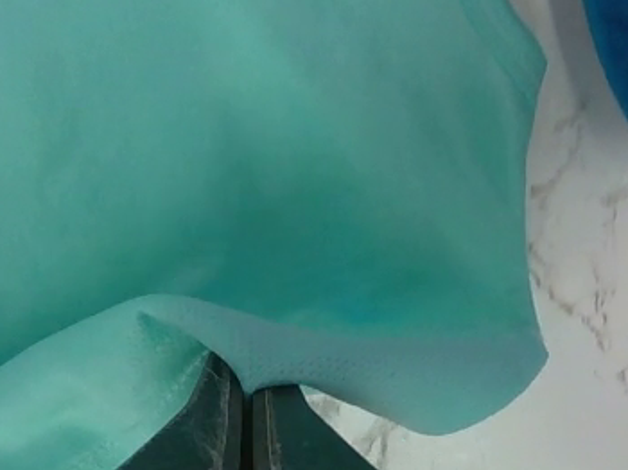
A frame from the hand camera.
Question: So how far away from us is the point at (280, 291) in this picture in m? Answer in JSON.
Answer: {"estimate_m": 0.257}

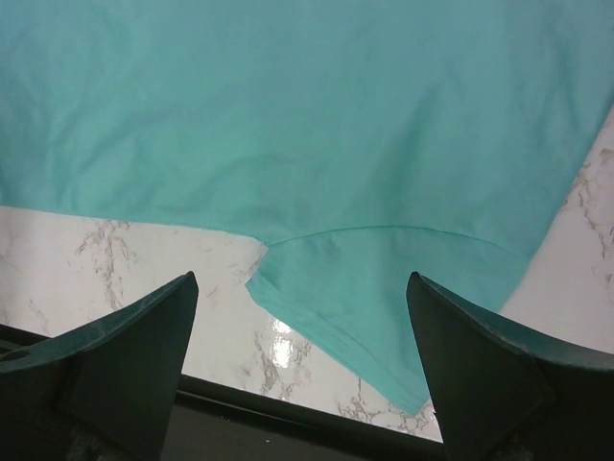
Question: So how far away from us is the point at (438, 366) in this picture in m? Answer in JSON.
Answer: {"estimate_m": 0.115}

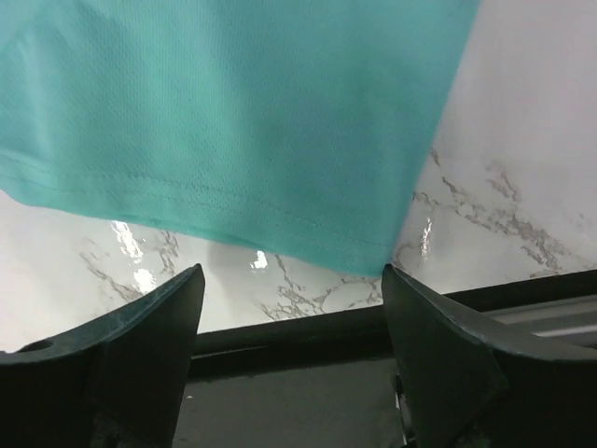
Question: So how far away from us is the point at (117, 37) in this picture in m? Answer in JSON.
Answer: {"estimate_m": 0.128}

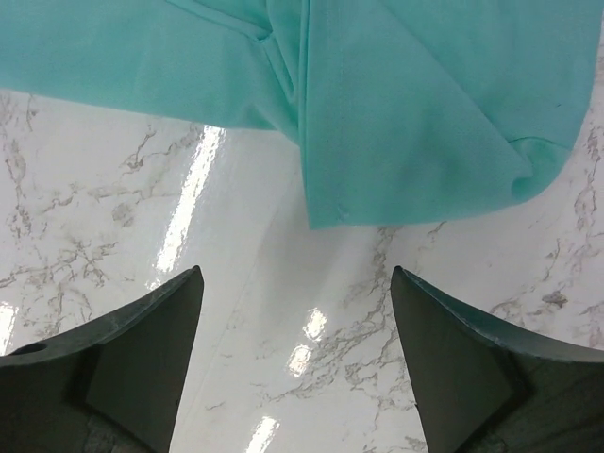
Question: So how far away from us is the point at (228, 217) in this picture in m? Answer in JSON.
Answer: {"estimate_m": 0.204}

